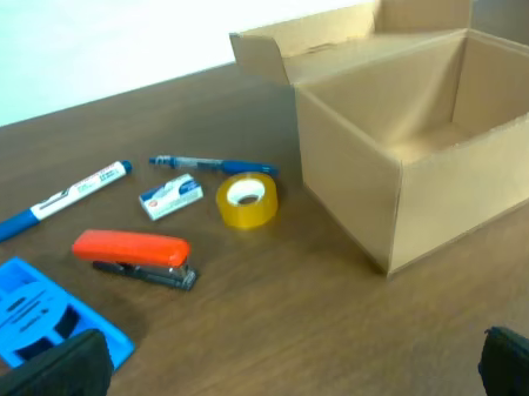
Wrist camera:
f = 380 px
Which way must the blue plastic case at (24, 315) move to reach the tape roll, left or right? right
The tape roll is the goal: which vertical direction on screen gets the blue plastic case at (24, 315) there? up
Would moving the gripper ahead by 12 cm carry its fingertips past the tape roll? Write 1 for yes and 0 for no. 0
